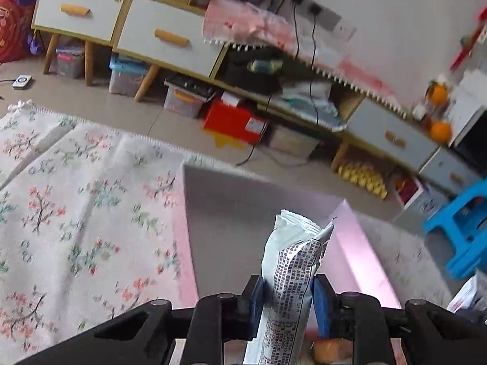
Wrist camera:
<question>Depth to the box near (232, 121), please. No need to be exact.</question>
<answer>That's 1.3 m.</answer>
